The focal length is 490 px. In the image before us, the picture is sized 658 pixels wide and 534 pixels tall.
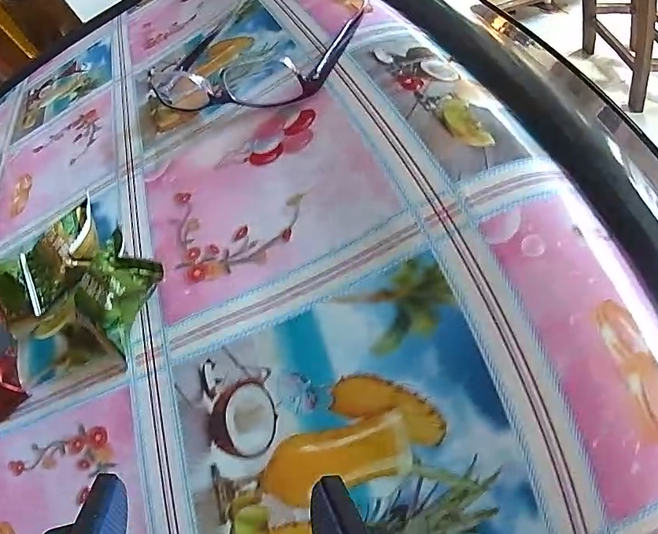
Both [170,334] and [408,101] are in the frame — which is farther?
[408,101]

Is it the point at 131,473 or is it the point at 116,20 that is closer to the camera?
the point at 131,473

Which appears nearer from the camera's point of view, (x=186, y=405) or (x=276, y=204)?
(x=186, y=405)

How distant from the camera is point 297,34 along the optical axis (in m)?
0.309

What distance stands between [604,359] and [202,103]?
0.924 feet

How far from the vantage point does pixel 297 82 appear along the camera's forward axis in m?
0.282

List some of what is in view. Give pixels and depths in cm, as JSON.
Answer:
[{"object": "counter", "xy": [577, 321], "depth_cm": 16.5}]

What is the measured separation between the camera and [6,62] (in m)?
1.150

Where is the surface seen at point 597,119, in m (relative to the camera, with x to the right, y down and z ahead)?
(0.145, -0.083, 0.220)

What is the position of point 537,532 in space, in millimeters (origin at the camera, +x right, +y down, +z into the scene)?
(75, 82, 134)

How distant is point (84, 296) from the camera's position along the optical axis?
21.4 centimetres

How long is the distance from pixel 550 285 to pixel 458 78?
0.132 meters

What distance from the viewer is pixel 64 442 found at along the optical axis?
0.203 m

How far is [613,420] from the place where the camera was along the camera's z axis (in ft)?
0.470

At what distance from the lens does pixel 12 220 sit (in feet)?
1.051

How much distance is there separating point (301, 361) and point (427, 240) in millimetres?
74

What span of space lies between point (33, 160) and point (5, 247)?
102mm

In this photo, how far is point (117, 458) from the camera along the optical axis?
19.1cm
